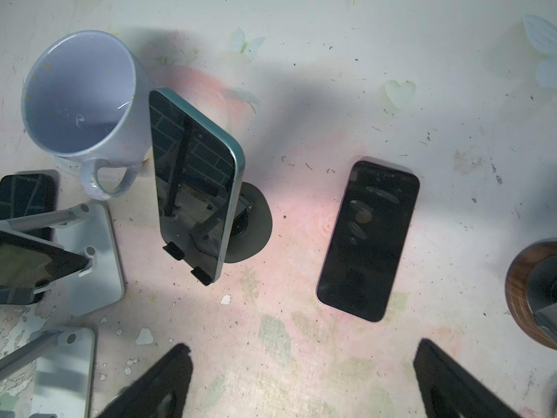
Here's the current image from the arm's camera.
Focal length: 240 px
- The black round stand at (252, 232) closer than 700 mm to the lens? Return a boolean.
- True
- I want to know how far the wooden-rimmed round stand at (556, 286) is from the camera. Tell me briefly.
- It's 191 mm away.
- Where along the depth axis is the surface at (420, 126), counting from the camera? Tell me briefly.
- Approximately 249 mm.
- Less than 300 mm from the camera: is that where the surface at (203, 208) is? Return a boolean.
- True
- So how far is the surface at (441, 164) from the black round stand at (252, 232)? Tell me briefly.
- Roughly 215 mm.
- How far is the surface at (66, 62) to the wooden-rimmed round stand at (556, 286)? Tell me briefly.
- The distance is about 504 mm.
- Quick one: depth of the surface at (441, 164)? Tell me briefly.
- Its depth is about 238 mm.
